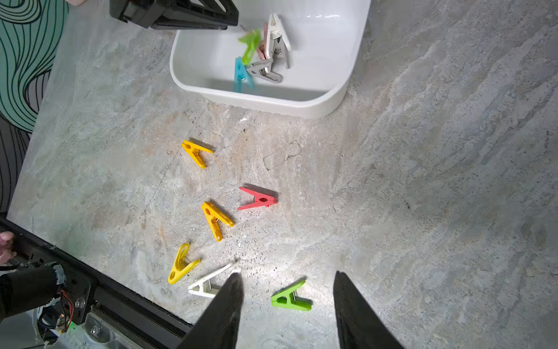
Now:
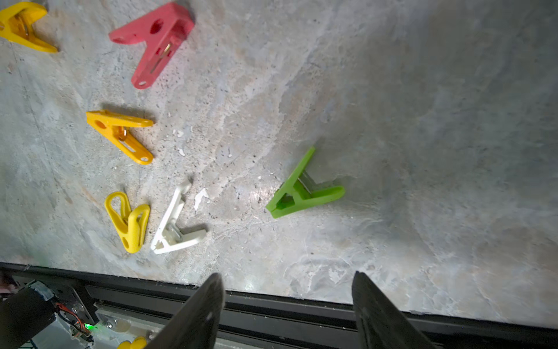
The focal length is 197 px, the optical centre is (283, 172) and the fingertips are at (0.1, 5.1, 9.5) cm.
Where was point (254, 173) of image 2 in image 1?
[271, 275]
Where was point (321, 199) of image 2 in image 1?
[299, 307]
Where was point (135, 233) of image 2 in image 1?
[183, 273]
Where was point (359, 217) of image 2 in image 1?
[313, 325]
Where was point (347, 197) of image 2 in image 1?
[311, 311]
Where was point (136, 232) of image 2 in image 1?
[184, 272]
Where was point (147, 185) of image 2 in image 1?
[207, 248]
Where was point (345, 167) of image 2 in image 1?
[314, 296]
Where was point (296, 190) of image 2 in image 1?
[289, 297]
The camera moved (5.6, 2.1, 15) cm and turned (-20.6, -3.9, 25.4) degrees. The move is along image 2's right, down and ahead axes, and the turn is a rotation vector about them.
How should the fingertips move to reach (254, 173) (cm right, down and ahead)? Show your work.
Same point in image 1: (271, 275)
Lens distortion: small, but non-square pixels can throw off triangulation
Depth ≈ 12.9 cm
Right of the camera = (x − centre x) × depth ÷ focal length = (254 − 283) × 12.9 ÷ 197 = -1.9 cm
Down from the camera = (y − centre y) × depth ÷ focal length = (173 − 172) × 12.9 ÷ 197 = 0.1 cm
Offset = (right, down, depth) − fingertips = (-1.9, 0.1, 12.9) − (0.1, 5.1, 9.5) = (-2.0, -5.0, 3.4) cm
Between the fingers? no
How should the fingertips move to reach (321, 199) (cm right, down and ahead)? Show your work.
Same point in image 1: (299, 307)
Lens distortion: small, but non-square pixels can throw off triangulation
Depth ≈ 11.3 cm
Right of the camera = (x − centre x) × depth ÷ focal length = (321 − 283) × 11.3 ÷ 197 = 2.2 cm
Down from the camera = (y − centre y) × depth ÷ focal length = (199 − 172) × 11.3 ÷ 197 = 1.5 cm
Offset = (right, down, depth) − fingertips = (2.2, 1.5, 11.3) − (0.1, 5.1, 9.5) = (2.1, -3.6, 1.8) cm
Between the fingers? no
